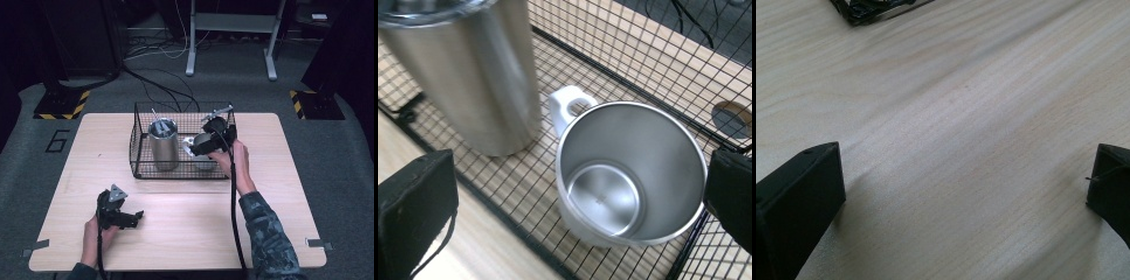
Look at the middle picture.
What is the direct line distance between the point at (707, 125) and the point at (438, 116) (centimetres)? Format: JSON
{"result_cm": 30.1}
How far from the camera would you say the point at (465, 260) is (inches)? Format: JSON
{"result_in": 8.8}
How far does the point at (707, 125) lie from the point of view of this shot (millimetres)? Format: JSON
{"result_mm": 287}
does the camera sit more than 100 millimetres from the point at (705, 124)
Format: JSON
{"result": true}
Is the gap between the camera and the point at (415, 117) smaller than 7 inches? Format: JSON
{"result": false}
